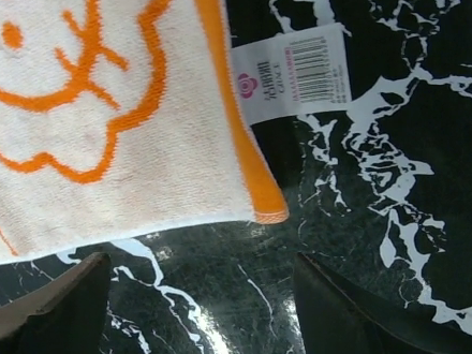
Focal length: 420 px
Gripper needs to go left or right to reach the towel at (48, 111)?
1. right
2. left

2

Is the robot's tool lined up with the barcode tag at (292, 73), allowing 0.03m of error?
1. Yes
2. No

2

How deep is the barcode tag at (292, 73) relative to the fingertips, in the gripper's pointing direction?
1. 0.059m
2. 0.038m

1

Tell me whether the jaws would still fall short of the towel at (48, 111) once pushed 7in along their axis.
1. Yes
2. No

2

